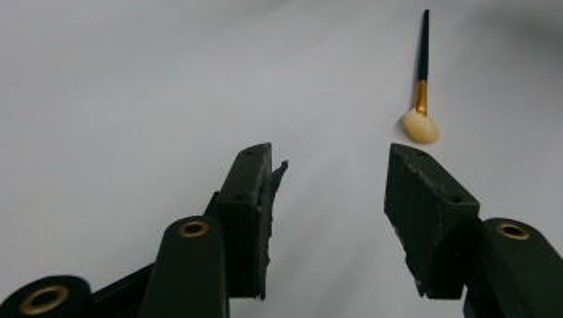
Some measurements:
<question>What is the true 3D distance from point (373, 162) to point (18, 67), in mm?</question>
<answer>240 mm</answer>
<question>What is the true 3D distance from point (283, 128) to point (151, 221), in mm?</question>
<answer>93 mm</answer>
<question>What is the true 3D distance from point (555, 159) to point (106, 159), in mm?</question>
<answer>281 mm</answer>
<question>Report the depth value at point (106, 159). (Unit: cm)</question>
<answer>20.0 cm</answer>
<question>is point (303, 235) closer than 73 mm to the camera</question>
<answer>no</answer>
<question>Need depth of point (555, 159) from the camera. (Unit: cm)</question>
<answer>21.9 cm</answer>
